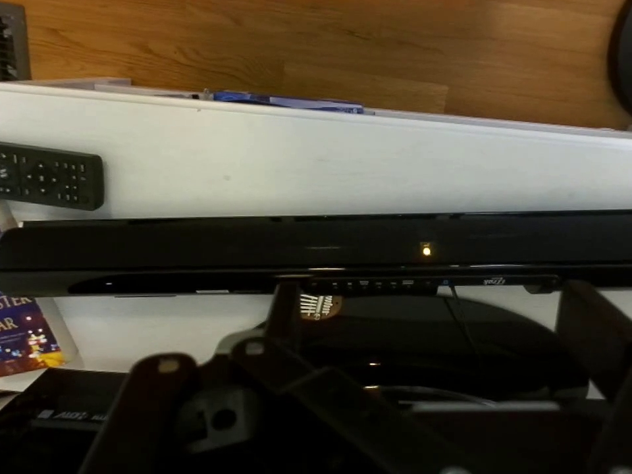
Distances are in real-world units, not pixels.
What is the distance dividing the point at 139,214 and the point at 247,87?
648 millimetres

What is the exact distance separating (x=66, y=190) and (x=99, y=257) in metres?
0.088

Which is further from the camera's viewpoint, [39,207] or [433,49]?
[433,49]

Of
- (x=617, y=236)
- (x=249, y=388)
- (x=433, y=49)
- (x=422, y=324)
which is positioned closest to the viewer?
(x=249, y=388)

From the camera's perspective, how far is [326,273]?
42.7cm

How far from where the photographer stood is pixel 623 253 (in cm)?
40.4

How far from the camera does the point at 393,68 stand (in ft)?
3.391

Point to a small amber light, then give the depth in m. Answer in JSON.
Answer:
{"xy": [427, 250], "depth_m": 0.425}

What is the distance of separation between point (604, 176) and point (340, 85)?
69.9cm

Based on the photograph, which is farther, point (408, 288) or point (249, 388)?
point (408, 288)

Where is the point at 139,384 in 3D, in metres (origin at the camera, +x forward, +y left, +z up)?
(0.104, 0.037, -0.031)

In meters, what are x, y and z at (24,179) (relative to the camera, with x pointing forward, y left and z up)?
(0.495, 0.288, 0.057)

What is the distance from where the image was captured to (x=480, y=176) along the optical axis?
470mm

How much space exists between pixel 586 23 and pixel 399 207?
0.777 meters

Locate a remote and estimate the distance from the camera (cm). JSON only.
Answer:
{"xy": [16, 172], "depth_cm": 49.3}

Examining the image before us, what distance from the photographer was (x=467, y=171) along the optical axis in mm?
469

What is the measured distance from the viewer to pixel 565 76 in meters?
1.001

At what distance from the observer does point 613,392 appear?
0.125 m

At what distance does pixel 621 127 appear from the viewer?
102.5cm
